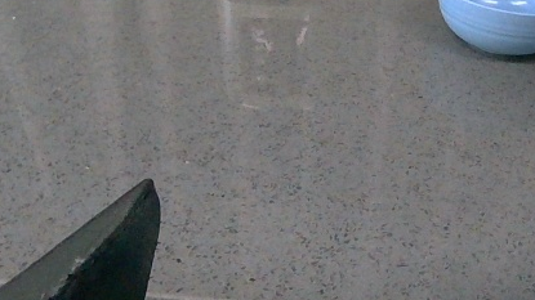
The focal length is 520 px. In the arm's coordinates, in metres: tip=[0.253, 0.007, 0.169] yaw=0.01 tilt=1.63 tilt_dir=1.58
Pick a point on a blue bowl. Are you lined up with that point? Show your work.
Blue bowl: pixel (496, 16)
Going straight down, the gripper lands: below the image
Offset right in the image ≈ 0.132 m
Offset up in the image ≈ 0.308 m
Image right, in the arm's axes = (cos(yaw), sin(yaw)) = (cos(0.01), sin(0.01)) = (1.000, 0.010)
Image up, in the arm's axes = (-sin(yaw), cos(yaw)) = (-0.010, 1.000)
Move = offset right · image right + offset up · image up = 0.132 · (1.000, 0.010) + 0.308 · (-0.010, 1.000) = (0.129, 0.309) m
Target = tip + move = (0.253, 0.007) + (0.129, 0.309) = (0.382, 0.316) m
Distance to move = √(0.129² + 0.309²) = 0.335 m
Lined up (within 0.02 m)? 0.335 ≥ 0.02, so no
